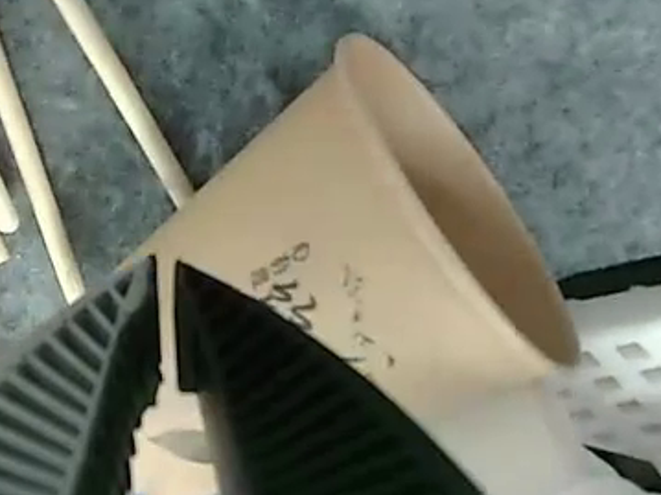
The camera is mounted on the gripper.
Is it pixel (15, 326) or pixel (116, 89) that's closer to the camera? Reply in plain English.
That would be pixel (116, 89).
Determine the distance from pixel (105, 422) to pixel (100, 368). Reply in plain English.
Roughly 8 mm.
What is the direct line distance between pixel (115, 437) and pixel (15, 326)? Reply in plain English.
I get 117 mm.
